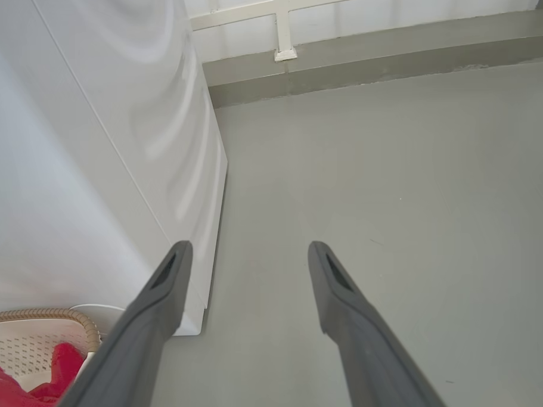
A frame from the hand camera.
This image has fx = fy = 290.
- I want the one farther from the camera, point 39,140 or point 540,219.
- Point 540,219.
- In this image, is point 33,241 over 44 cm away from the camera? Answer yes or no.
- No.
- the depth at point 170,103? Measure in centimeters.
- 36.0 cm.
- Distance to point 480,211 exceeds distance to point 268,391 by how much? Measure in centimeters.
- 15.5 cm.
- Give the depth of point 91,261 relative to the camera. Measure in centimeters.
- 26.0 cm.
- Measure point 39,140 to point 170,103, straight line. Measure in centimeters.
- 21.3 cm.
